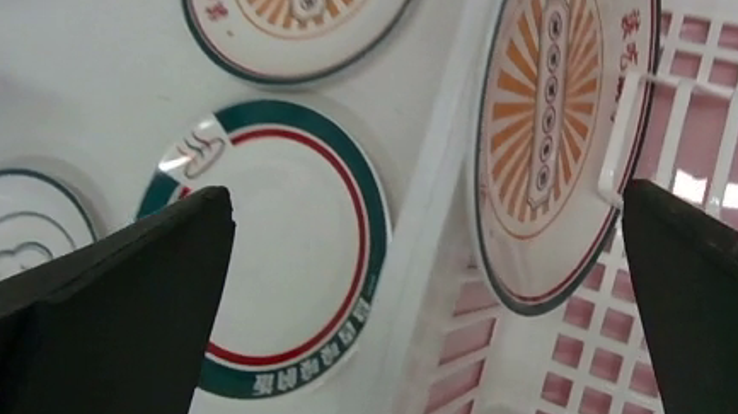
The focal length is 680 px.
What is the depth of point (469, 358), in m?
0.299
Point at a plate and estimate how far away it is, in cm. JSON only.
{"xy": [312, 217], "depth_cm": 40.4}
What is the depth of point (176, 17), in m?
0.471
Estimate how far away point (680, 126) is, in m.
0.344
